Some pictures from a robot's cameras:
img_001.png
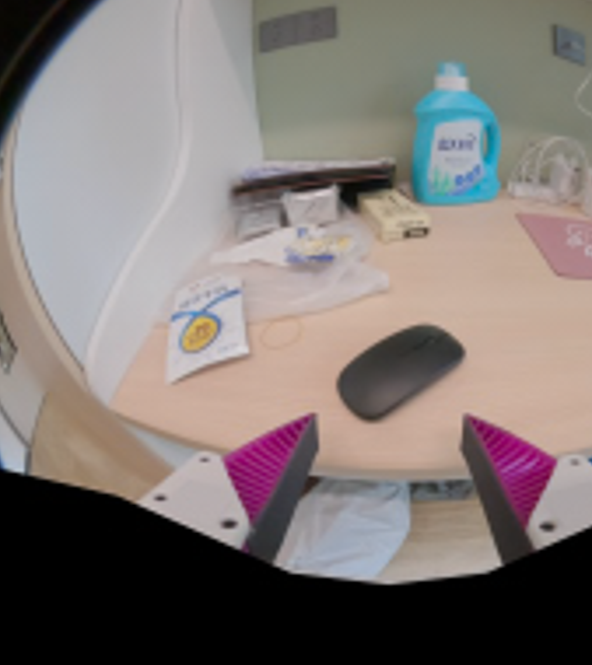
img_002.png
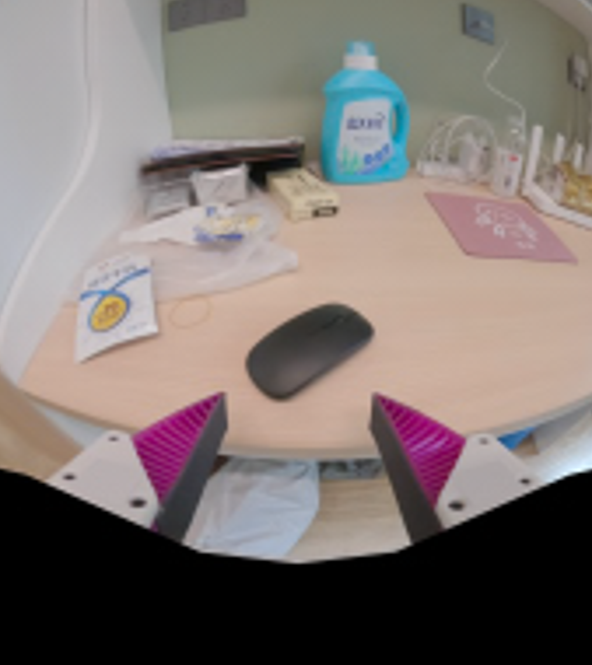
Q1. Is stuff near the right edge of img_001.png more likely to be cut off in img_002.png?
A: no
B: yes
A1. A

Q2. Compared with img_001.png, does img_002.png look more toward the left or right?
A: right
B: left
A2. A

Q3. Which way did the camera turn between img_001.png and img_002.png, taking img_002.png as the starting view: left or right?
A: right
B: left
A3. B

